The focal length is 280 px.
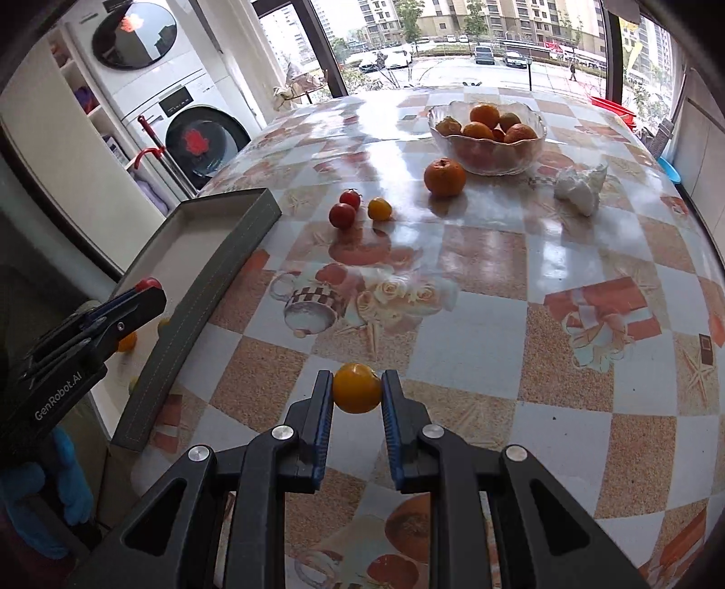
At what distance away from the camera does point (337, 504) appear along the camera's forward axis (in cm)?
12.3

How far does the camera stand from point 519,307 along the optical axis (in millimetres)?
152

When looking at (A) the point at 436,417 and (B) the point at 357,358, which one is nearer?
(A) the point at 436,417

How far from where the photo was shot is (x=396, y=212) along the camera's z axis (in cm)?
23.0

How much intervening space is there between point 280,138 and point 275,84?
50.78 inches

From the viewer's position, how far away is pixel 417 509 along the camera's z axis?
112 millimetres

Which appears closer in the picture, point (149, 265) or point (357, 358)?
point (357, 358)

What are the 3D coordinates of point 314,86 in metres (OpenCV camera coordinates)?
(-0.226, -1.244, 1.170)

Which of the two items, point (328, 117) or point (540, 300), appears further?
point (328, 117)

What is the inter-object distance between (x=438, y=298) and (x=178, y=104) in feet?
5.09

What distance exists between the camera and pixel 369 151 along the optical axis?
1.011 ft

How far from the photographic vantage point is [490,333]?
15.0 cm

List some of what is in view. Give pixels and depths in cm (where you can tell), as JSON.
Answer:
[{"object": "glossy checked cloth", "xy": [476, 326], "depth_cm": 15.5}, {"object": "orange", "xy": [445, 177], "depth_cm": 20.4}, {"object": "yellow cherry tomato", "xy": [357, 388], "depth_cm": 10.9}, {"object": "tray", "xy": [218, 254], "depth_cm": 22.5}, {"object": "crumpled white tissue", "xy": [582, 184]}]

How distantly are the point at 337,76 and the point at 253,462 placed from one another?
1.93 meters

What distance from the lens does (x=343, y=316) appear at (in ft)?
0.62

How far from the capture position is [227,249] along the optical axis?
23.3 centimetres

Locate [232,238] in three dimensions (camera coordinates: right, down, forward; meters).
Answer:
(-0.114, -0.067, 0.235)

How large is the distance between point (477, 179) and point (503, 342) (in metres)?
0.17
